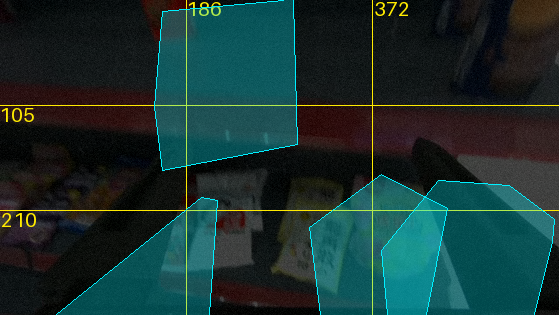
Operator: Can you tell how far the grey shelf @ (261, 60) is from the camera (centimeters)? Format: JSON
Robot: {"value_cm": 35.0}
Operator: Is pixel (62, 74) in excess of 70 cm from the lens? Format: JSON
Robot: {"value": false}
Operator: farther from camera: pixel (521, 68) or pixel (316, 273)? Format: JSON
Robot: {"value": "pixel (316, 273)"}
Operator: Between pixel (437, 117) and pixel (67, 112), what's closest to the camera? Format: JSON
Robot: {"value": "pixel (437, 117)"}
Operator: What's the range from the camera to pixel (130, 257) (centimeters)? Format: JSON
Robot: {"value_cm": 7.4}
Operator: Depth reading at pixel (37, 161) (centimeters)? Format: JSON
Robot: {"value_cm": 86.4}
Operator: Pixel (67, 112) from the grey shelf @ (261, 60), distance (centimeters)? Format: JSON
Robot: {"value_cm": 22.3}
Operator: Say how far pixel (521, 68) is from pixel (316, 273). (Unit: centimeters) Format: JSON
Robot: {"value_cm": 46.4}
